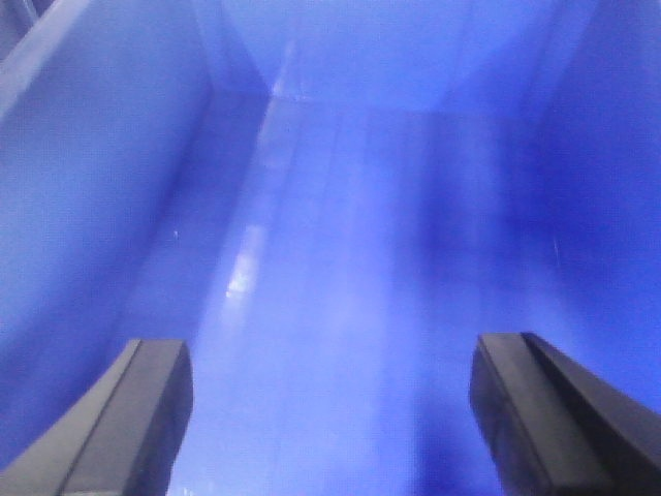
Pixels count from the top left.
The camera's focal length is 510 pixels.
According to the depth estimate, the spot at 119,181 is 33.2 centimetres from the camera.
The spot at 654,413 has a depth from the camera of 8.1 centimetres.
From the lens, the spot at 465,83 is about 45.7 centimetres away.
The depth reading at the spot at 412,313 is 36.0 centimetres.
